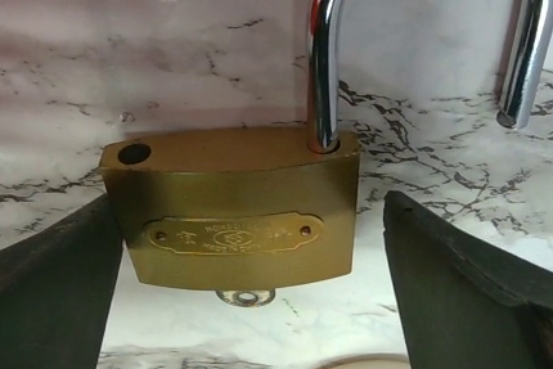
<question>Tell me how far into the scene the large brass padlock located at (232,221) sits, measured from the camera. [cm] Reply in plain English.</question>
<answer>The camera is 13.5cm from the large brass padlock located at (232,221).</answer>
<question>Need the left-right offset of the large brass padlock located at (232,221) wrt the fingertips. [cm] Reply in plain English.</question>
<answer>Best guess: 0.5cm to the left.</answer>
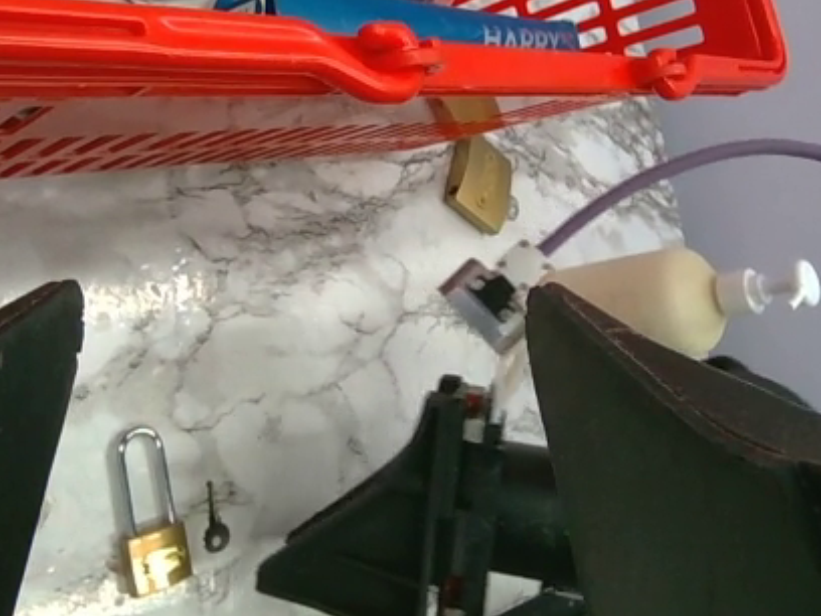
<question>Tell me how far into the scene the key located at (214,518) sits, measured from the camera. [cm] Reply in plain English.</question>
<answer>The camera is 39.5cm from the key located at (214,518).</answer>
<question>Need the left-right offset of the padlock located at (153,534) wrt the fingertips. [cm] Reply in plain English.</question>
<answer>Best guess: 7.8cm to the left.</answer>
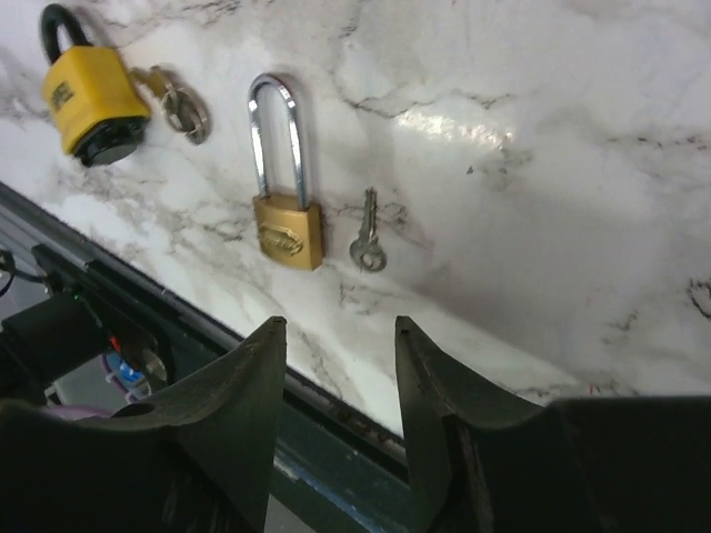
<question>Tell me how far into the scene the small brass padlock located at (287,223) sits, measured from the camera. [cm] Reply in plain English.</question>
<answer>The camera is 17.1cm from the small brass padlock located at (287,223).</answer>
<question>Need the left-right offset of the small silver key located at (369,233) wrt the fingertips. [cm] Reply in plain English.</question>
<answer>Best guess: 1.0cm to the right.</answer>
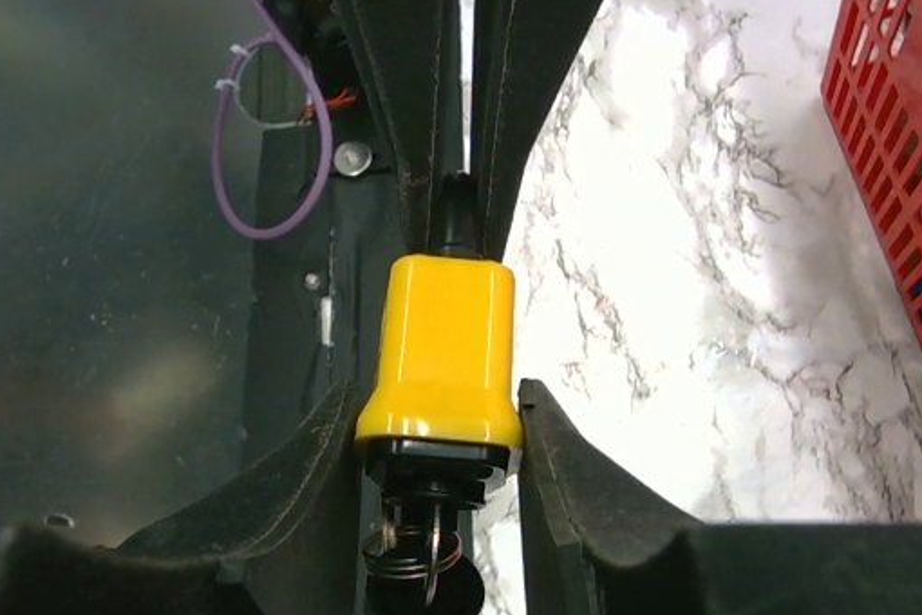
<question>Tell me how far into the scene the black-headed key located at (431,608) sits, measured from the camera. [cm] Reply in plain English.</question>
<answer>The camera is 12.4cm from the black-headed key located at (431,608).</answer>
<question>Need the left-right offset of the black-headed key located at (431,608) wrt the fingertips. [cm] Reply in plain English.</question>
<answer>Best guess: 0.2cm to the left.</answer>
